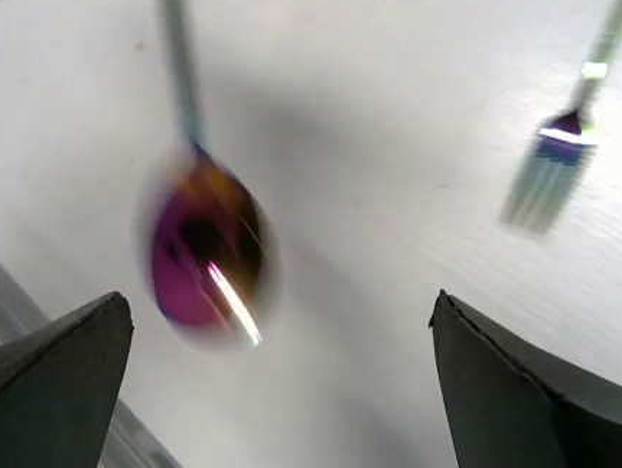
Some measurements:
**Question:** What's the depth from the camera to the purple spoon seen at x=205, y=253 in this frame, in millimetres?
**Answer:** The depth is 168 millimetres.

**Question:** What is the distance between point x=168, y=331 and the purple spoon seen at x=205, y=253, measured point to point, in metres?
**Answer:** It comes to 0.219 metres.

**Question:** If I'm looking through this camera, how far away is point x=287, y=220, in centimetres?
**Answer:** That's 33.4 centimetres.

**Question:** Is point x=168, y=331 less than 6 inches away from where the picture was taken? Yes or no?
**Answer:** no

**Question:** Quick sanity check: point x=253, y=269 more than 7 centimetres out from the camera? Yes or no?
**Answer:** yes

